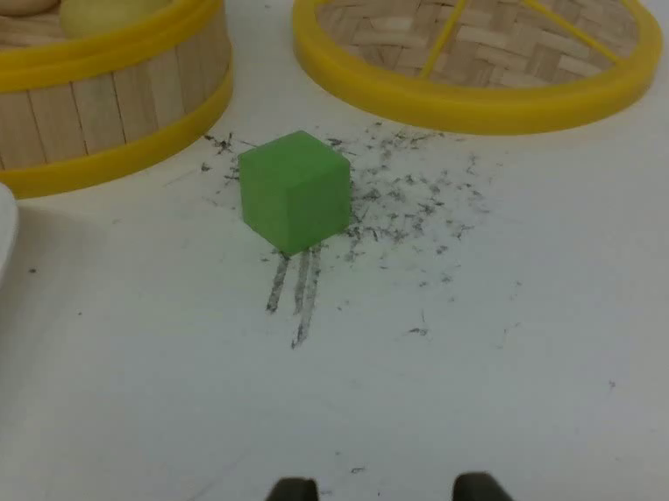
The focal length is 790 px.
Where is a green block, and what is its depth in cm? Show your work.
Position in the image: (293, 190)
Opposite edges: (290, 133), (301, 252)
Apparent size = √((301 - 290)² + (252 - 133)²) = 120 px
Physical size ≈ 5.1 cm
Distance from the camera = focal length × physical size / apparent size = 790 × 5.1 / 120 = 33.6 cm
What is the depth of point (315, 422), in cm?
27.3
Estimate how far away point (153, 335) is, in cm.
30.2
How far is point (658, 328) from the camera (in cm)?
31.2
